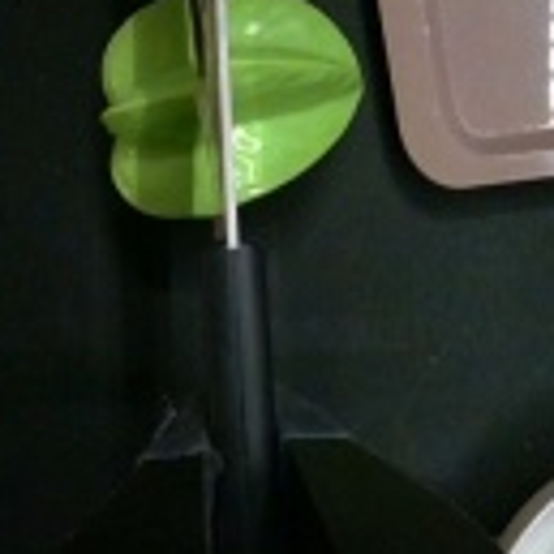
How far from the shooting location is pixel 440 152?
20.9cm

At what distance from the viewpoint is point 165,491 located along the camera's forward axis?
0.098 metres

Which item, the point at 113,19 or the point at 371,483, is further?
the point at 113,19

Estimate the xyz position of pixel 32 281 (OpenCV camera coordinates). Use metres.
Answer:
(-0.084, 0.001, 0.226)

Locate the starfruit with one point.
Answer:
[294,92]

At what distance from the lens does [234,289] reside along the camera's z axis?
0.381 ft

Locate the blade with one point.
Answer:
(216, 23)

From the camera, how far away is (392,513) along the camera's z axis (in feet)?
0.304

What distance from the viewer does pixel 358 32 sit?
0.732 feet

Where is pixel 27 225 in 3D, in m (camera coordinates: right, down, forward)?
(-0.086, -0.013, 0.227)

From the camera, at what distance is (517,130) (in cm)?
21.2

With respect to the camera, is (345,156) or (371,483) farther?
(345,156)

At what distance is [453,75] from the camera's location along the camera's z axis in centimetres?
21.3

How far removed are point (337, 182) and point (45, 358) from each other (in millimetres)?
107

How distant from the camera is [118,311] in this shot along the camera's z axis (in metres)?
0.224

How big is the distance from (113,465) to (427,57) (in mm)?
138

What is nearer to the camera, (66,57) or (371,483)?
(371,483)

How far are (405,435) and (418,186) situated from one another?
0.193ft

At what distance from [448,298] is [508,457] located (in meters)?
0.042
